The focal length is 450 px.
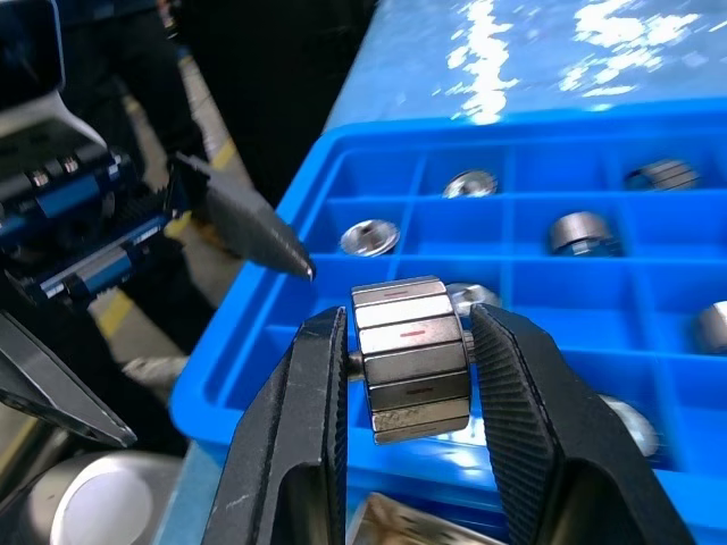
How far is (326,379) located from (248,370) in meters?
0.126

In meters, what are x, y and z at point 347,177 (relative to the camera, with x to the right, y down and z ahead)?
(-0.008, -0.063, 0.293)

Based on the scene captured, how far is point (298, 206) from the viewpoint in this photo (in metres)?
0.247

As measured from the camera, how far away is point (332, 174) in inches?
11.03

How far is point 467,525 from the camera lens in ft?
0.490

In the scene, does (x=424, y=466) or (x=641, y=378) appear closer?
(x=424, y=466)

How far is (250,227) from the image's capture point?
157mm

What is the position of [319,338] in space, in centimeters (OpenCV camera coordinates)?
(-0.7, 1.2, 8.2)

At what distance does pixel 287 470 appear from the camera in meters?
0.060

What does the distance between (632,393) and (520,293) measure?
65 millimetres

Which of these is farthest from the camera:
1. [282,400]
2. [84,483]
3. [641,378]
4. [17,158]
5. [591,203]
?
[84,483]

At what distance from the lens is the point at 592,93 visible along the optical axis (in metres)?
0.364

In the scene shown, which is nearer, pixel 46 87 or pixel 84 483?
pixel 46 87

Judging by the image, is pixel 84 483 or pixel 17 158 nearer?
pixel 17 158

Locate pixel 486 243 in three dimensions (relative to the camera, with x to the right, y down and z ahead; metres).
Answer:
(0.072, -0.017, 0.252)

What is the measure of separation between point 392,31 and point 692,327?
1.787 feet

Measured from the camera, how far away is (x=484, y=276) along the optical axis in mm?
217

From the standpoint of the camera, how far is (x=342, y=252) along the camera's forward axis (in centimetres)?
26.5

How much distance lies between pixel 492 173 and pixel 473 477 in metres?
0.191

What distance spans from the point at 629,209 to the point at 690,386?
3.70 inches

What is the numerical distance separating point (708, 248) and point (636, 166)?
57 millimetres

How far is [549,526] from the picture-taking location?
6.4cm

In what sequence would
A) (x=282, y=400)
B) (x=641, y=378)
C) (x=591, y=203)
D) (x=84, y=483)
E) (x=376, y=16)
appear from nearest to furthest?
(x=282, y=400) < (x=641, y=378) < (x=591, y=203) < (x=84, y=483) < (x=376, y=16)
